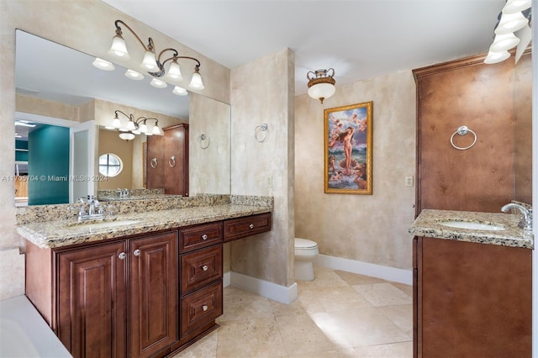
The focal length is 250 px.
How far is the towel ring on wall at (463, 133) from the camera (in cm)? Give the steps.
Edge pixels: (449, 138), (477, 138)
Physical size ≈ 22.3 cm
Size in the image = 477 - 449 = 28 px
Depth = focal length × physical size / size in the image = 250 × 22.3 / 28 = 199.1 cm
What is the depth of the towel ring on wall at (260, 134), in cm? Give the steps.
Edge pixels: (261, 123), (261, 142)
Physical size ≈ 19.0 cm
Size in the image = 142 - 123 = 19 px
Depth = focal length × physical size / size in the image = 250 × 19.0 / 19 = 250.0 cm
